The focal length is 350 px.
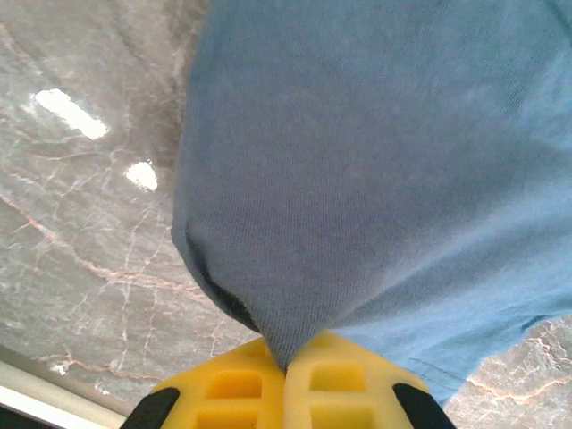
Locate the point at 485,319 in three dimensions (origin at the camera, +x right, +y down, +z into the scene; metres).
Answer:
(0.088, 0.045, 0.150)

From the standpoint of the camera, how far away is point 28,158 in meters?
0.10

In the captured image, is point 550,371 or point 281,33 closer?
point 281,33

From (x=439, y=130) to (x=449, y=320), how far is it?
80 millimetres

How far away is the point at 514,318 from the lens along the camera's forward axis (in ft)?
0.51

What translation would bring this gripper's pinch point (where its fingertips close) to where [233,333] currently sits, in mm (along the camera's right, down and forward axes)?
(-20, 13, 46)

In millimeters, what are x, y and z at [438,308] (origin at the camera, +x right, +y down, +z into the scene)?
(59, 35, 132)

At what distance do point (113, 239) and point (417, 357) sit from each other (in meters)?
0.14

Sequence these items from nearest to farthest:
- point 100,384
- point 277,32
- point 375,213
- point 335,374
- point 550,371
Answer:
point 335,374, point 277,32, point 375,213, point 100,384, point 550,371

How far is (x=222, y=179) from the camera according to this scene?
104mm

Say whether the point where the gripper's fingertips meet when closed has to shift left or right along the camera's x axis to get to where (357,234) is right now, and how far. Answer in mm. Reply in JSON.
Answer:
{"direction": "right", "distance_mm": 23}

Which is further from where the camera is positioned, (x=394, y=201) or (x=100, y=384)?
(x=100, y=384)

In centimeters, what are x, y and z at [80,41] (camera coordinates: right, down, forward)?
(-5.1, -4.4, 8.9)

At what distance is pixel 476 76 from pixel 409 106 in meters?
0.02

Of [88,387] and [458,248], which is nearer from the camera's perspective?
[458,248]

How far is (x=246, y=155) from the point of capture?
104 millimetres

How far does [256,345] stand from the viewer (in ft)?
0.27

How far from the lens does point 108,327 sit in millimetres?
130

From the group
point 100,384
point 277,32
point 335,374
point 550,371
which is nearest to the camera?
point 335,374

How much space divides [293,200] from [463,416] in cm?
17.0

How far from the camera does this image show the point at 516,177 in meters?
0.12

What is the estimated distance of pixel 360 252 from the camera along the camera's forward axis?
0.361ft

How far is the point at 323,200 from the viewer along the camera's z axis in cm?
11.0

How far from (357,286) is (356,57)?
6.6 centimetres

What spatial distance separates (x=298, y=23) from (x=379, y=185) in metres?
0.05

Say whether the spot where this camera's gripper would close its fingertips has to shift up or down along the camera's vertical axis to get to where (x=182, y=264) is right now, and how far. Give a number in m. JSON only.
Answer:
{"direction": "up", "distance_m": 0.018}

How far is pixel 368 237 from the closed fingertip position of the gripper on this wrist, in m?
0.04
